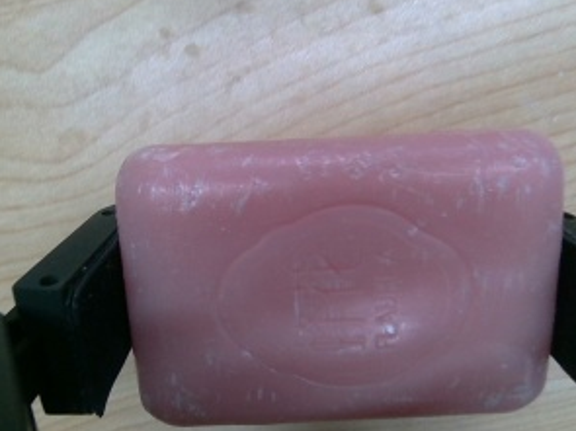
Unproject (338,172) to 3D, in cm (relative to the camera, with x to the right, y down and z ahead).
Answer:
(0.8, -0.7, 6.9)

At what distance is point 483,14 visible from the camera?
112 millimetres

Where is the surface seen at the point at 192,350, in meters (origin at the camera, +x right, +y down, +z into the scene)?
(-0.017, 0.024, 0.076)

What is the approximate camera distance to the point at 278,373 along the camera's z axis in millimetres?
76

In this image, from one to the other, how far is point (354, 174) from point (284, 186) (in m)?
0.012

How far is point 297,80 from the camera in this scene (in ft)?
0.378

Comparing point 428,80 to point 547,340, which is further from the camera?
point 428,80

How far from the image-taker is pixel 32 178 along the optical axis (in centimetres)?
12.0

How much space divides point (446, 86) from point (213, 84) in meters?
0.063

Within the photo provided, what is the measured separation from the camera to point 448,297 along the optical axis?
0.074 metres

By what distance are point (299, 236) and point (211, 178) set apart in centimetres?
1.7

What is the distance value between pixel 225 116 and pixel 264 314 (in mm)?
63

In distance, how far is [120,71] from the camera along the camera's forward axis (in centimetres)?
11.5

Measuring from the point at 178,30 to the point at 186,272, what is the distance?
7.3 cm

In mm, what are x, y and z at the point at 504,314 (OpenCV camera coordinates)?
(39, 18, 75)

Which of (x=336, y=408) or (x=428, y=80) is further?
(x=428, y=80)

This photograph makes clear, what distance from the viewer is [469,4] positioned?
0.367ft

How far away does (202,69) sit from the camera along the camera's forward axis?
0.115 meters

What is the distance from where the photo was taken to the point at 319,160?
0.228 feet

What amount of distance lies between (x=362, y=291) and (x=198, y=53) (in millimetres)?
80

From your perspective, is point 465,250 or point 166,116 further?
point 166,116
